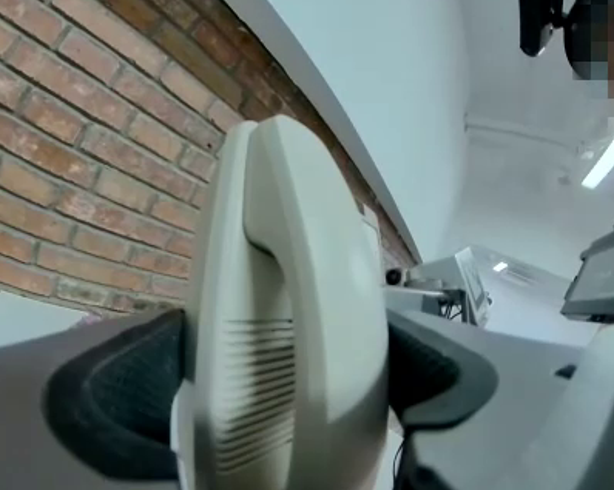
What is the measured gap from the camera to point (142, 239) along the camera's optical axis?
40.2 centimetres

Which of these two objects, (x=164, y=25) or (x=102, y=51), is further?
(x=164, y=25)

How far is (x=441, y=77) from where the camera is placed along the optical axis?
97.1 cm

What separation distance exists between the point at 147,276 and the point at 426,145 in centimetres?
127.5

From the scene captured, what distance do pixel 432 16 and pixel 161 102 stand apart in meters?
1.20

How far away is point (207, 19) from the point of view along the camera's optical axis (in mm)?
289

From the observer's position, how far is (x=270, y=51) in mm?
375

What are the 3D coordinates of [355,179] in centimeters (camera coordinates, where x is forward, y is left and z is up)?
(90.8, -20.0, 26.0)

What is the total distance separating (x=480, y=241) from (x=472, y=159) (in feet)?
3.58

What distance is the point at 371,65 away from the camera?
0.49 m

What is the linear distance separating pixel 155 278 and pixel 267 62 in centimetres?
56.2

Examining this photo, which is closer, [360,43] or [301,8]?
[301,8]

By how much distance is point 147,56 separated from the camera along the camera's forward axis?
257 mm

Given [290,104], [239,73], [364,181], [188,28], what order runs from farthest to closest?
1. [364,181]
2. [290,104]
3. [239,73]
4. [188,28]

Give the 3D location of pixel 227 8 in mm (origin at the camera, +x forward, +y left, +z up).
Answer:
(300, 150, 470)

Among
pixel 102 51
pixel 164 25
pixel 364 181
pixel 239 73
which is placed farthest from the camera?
pixel 364 181

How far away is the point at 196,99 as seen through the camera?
36.0 cm

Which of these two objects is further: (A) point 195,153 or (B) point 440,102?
(B) point 440,102

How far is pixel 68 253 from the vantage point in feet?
0.98

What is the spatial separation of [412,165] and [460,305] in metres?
0.96

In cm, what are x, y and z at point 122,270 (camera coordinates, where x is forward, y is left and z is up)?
(39.4, 36.9, -6.7)

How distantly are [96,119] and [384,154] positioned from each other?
0.78 m

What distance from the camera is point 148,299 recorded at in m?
0.47
